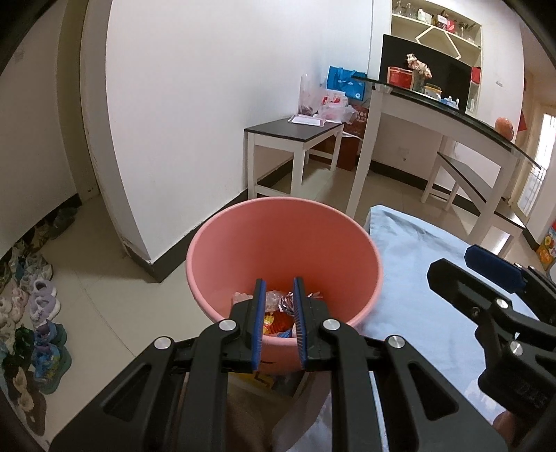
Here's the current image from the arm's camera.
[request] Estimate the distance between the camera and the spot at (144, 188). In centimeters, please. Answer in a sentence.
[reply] The camera is 57.9 cm from the spot at (144, 188).
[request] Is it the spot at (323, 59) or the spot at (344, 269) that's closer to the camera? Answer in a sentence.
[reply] Pretty sure it's the spot at (344, 269).
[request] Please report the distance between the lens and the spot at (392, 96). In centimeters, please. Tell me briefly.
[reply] 54.9 cm.
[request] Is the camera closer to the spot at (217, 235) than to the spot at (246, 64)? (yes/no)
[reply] Yes
